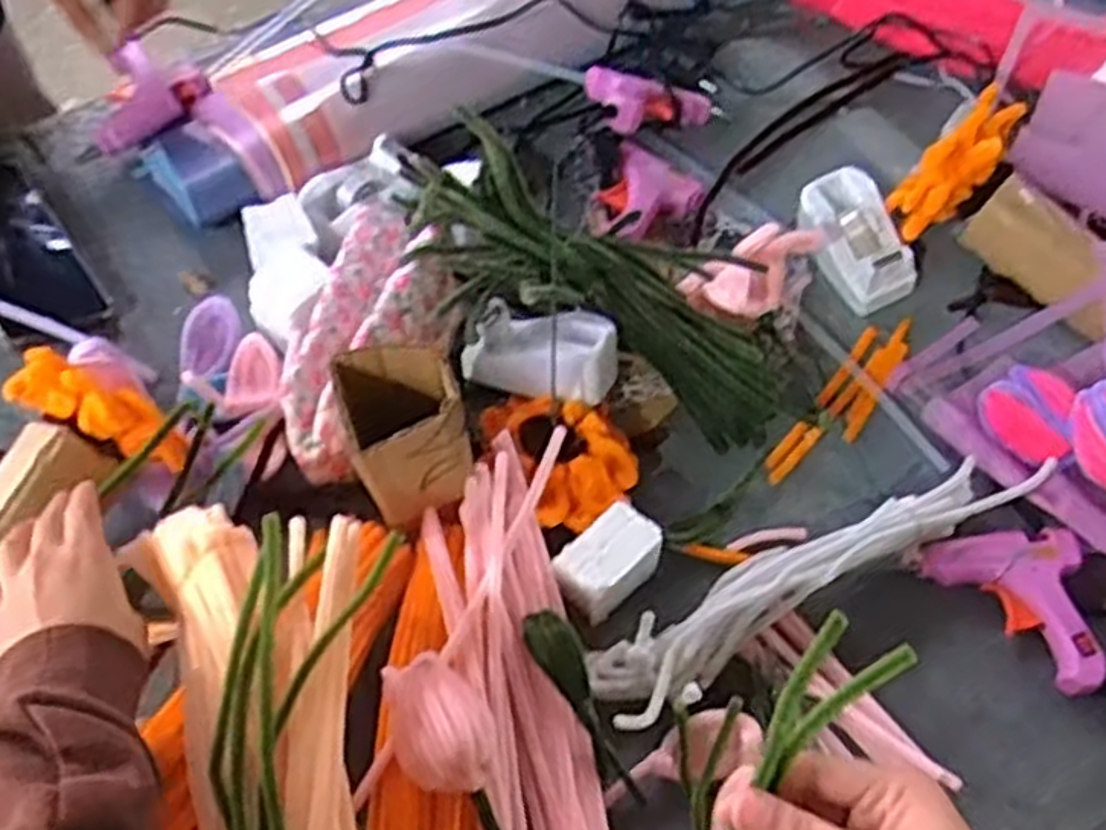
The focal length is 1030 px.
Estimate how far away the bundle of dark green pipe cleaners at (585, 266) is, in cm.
67.6
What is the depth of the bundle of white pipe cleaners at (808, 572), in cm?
64.6
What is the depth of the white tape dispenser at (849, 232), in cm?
76.0
